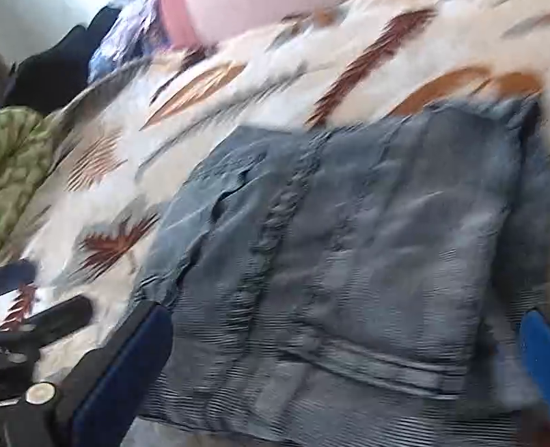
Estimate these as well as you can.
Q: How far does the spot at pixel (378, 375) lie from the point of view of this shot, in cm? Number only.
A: 13.7
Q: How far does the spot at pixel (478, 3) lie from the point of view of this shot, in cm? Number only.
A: 37.4
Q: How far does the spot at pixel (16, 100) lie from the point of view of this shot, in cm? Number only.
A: 73.8
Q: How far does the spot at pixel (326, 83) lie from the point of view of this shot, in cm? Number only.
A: 40.2
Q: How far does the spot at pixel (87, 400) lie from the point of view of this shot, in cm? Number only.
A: 7.3
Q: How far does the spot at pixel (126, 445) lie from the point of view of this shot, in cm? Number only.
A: 22.9
